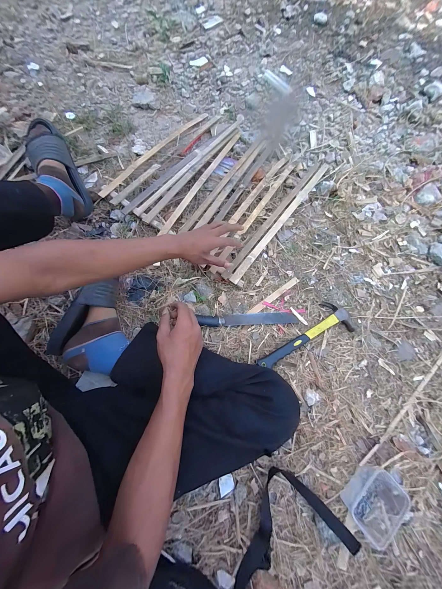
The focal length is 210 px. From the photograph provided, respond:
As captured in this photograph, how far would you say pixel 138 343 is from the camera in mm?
447

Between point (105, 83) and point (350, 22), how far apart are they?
3.326 ft

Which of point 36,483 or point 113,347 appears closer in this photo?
point 36,483

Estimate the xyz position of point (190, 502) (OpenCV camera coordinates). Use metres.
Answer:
(-0.061, 0.409, 0.419)

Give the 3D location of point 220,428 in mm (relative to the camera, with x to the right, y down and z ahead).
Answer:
(-3, 213, 336)

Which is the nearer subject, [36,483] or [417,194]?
[36,483]

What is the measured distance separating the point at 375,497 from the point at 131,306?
668 mm

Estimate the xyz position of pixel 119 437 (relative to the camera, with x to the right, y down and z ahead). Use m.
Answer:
(-0.169, 0.235, 0.346)

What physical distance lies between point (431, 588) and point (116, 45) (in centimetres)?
181.5

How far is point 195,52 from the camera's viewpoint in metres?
0.792

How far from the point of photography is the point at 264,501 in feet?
1.346

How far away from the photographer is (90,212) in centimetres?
59.5

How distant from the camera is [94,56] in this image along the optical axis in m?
0.789

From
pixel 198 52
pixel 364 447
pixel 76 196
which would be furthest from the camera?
pixel 198 52

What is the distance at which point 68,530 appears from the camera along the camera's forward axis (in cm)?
26.5

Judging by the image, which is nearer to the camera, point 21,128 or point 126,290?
point 126,290

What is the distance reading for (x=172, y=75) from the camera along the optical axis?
757 mm

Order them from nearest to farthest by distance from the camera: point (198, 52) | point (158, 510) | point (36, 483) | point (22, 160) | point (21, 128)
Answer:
point (36, 483)
point (158, 510)
point (22, 160)
point (21, 128)
point (198, 52)

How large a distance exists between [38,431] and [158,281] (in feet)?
1.177

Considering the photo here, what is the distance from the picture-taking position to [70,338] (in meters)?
0.446

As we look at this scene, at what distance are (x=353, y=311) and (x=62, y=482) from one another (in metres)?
0.655

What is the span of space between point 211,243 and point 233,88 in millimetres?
745

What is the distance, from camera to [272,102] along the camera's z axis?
75.1 centimetres
